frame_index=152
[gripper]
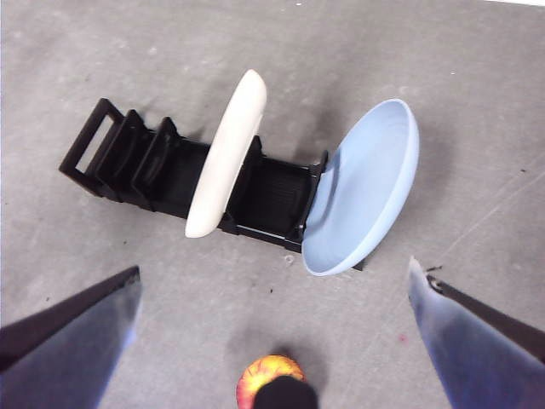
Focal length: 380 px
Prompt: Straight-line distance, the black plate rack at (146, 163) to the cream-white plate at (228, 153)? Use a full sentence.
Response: The 3D distance between the black plate rack at (146, 163) and the cream-white plate at (228, 153) comes to 20.9 cm.

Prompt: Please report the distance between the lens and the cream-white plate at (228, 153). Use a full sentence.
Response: The distance from the camera to the cream-white plate at (228, 153) is 34.6 cm.

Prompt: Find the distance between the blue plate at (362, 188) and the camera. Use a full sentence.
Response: The blue plate at (362, 188) lies at roughly 43.3 cm from the camera.

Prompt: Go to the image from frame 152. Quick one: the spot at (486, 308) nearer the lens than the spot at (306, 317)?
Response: Yes

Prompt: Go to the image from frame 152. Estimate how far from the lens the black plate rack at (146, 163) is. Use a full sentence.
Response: The black plate rack at (146, 163) lies at roughly 50.9 cm from the camera.

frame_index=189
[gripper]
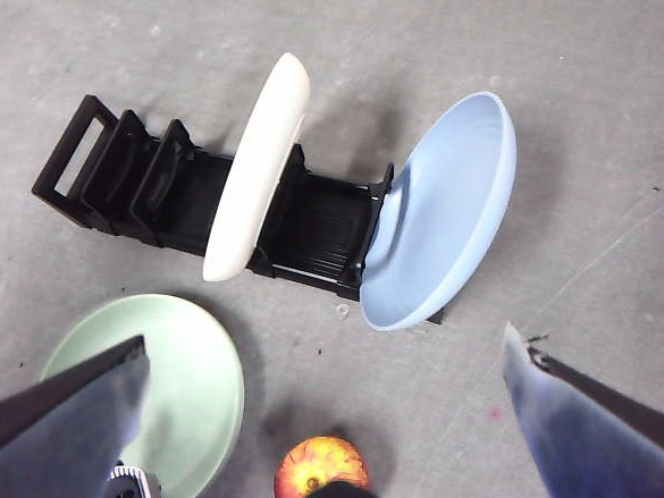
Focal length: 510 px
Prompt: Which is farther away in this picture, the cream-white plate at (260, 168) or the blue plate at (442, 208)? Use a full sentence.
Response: Out of the cream-white plate at (260, 168) and the blue plate at (442, 208), the one further from the camera is the blue plate.

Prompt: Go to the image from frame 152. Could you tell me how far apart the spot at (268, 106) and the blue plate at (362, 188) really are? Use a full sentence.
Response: Measured point to point, the spot at (268, 106) and the blue plate at (362, 188) are 22.7 cm apart.

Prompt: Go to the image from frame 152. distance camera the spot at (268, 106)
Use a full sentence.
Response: The z-distance from the camera to the spot at (268, 106) is 58.2 cm.

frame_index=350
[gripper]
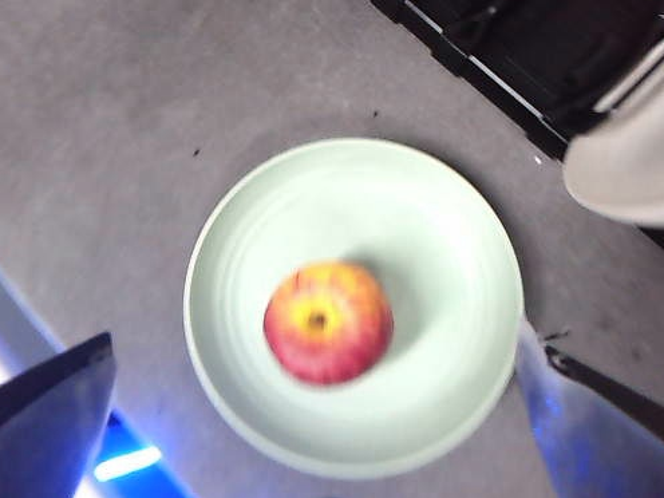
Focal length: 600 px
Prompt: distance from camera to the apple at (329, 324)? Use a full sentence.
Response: The camera depth at the apple at (329, 324) is 31.2 cm.

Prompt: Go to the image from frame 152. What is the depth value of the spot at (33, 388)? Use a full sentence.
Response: The distance between the lens and the spot at (33, 388) is 7.6 cm.

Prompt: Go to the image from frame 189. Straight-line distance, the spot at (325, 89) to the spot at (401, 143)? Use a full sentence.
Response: The vector from the spot at (325, 89) to the spot at (401, 143) has a length of 11.4 cm.

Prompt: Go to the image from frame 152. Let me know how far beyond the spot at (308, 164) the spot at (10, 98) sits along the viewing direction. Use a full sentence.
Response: With the spot at (308, 164) set to zero depth, the spot at (10, 98) sits at 13.5 cm.

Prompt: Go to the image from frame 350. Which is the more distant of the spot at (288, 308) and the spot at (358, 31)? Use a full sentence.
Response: Of the spot at (288, 308) and the spot at (358, 31), the one farther from the camera is the spot at (358, 31).

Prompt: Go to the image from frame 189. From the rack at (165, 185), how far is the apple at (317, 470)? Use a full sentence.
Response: The estimated distance from the apple at (317, 470) to the rack at (165, 185) is 32.1 cm.

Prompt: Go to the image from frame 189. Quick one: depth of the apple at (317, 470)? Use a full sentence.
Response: Seen from the camera, the apple at (317, 470) lies at a depth of 37.0 cm.

